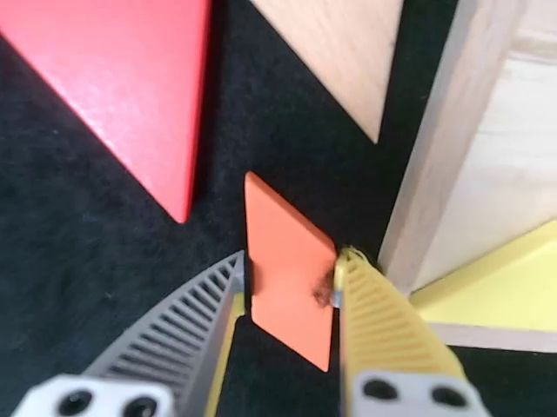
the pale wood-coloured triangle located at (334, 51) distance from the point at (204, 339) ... 7.2 centimeters.
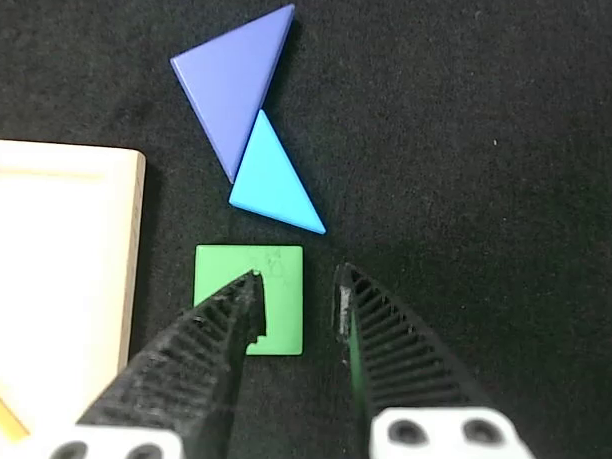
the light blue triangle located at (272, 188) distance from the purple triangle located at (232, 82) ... 4.0 centimeters.
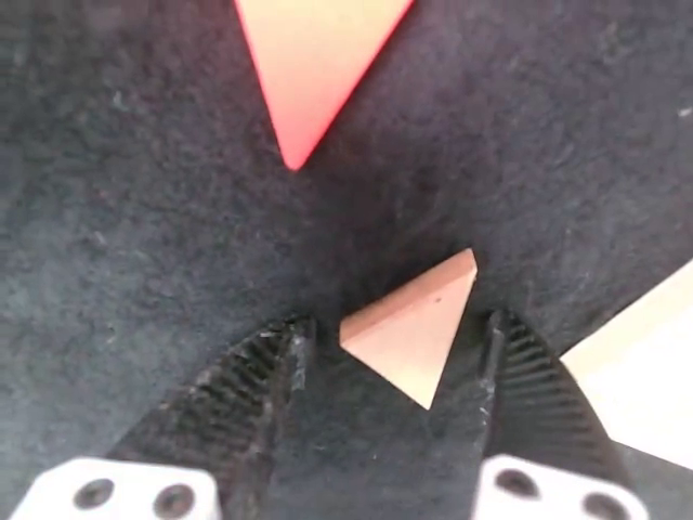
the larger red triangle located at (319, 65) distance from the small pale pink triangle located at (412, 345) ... 6.8 centimeters.
